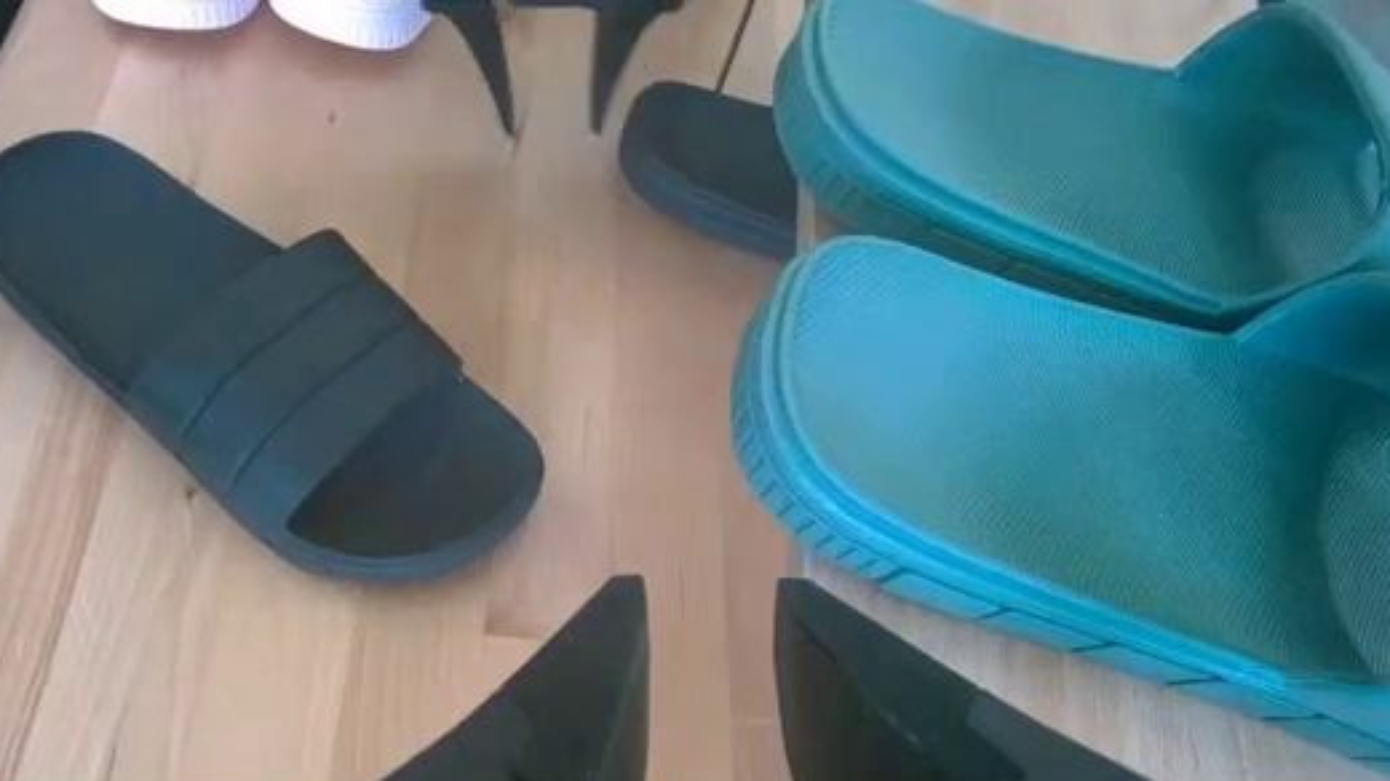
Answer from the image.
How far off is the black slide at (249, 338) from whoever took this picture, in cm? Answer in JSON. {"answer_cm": 29.2}
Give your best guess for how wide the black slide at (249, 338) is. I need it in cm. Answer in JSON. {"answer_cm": 9.5}
